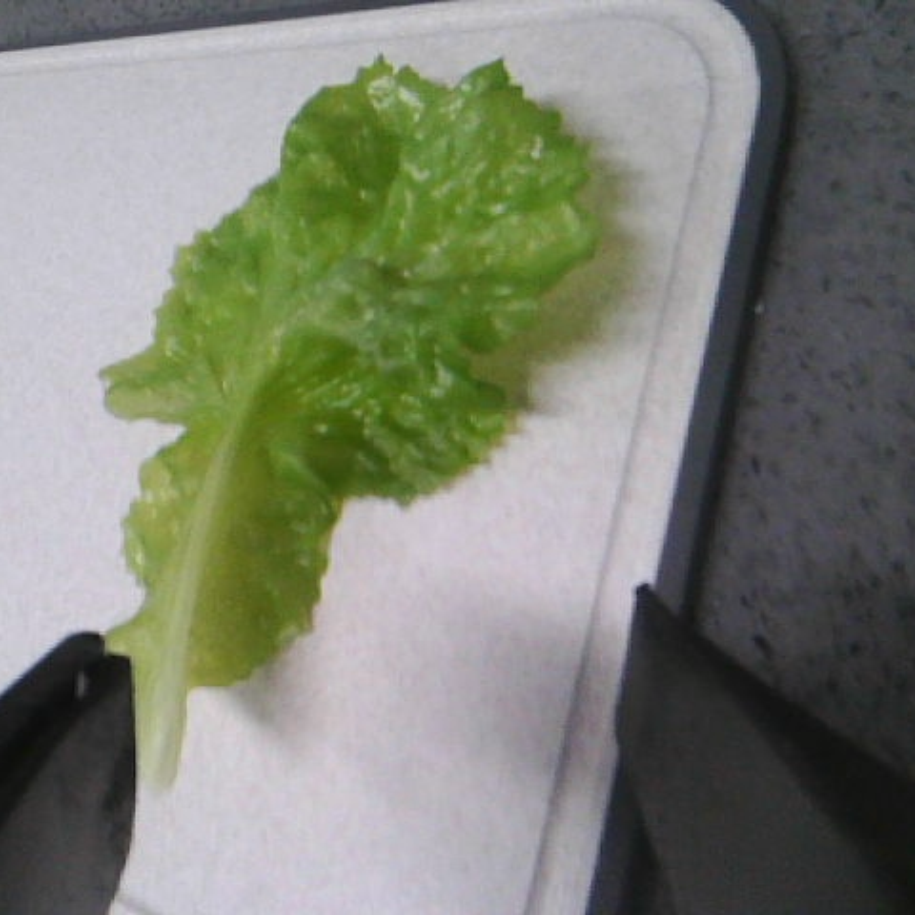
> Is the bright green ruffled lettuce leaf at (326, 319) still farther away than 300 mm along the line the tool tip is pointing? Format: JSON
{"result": false}
